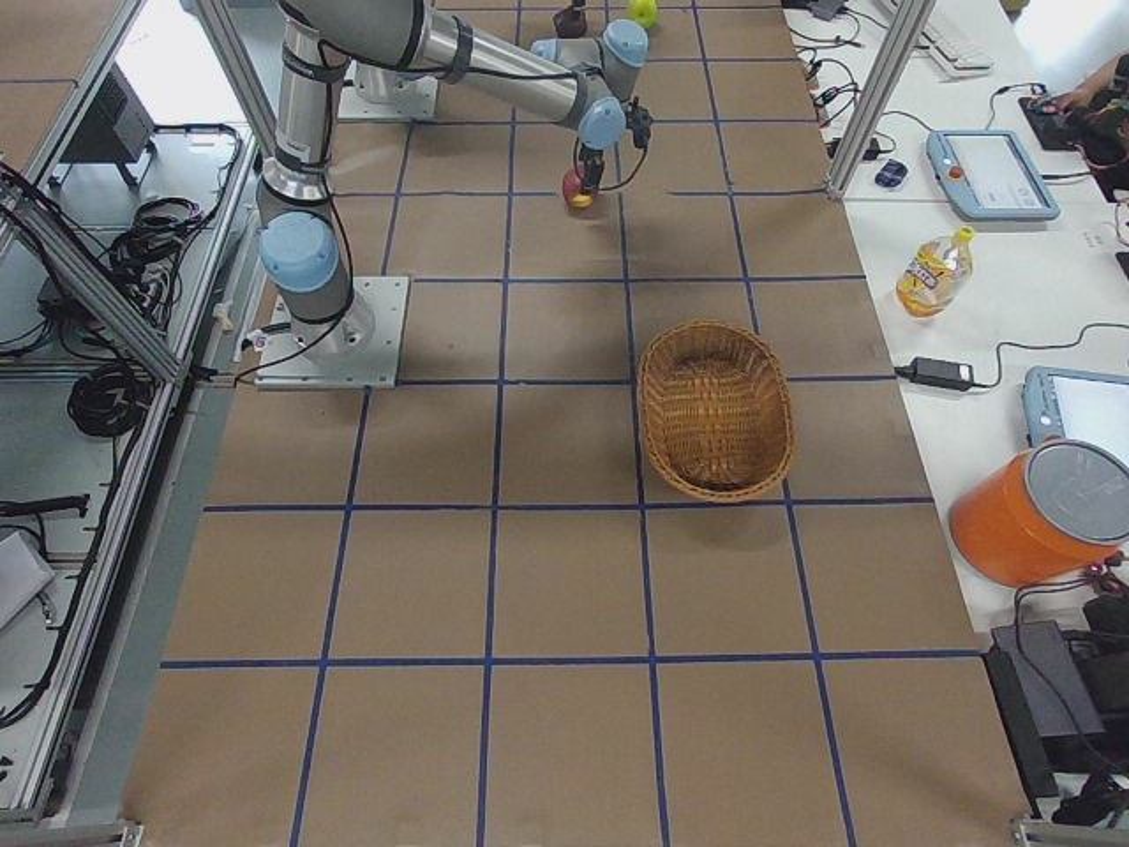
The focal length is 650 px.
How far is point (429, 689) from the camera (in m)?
0.926
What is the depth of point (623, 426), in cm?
113.1
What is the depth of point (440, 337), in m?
1.226
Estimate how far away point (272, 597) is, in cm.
99.2
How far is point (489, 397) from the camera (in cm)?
116.1
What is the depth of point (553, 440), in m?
1.124
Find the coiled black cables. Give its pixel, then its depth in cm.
(110, 399), 199.9 cm
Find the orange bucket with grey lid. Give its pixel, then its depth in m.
(1055, 509), 0.915 m
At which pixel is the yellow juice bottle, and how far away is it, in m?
(937, 270), 1.257 m
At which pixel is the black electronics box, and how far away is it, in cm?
(1050, 682), 91.3 cm
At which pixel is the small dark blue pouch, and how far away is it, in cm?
(891, 175), 152.0 cm
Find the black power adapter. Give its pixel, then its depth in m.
(937, 373), 1.252 m
